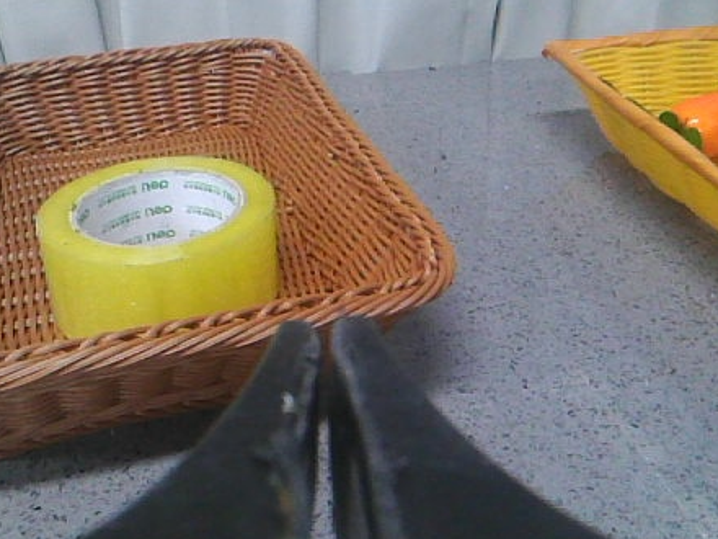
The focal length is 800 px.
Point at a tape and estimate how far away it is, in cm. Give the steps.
Position in the image: (195, 242)
Edge pixels: (43, 260), (274, 219)
Size in the image = sqrt((274 - 43)^2 + (260 - 219)^2) = 235 px
Real size: about 10.4 cm
Depth = focal length * real size / size in the image = 800 * 10.4 / 235 = 35.4 cm
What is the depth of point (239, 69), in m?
0.588
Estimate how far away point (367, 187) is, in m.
0.405
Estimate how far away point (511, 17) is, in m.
0.729
